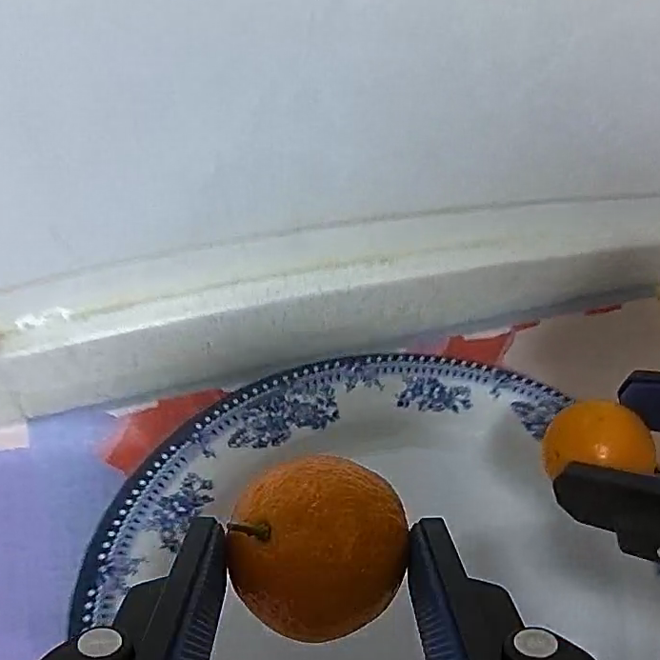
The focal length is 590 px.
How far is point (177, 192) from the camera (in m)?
0.190
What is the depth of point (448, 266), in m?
0.234
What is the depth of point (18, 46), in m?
0.135
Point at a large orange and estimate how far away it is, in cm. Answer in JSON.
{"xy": [320, 527], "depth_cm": 11.0}
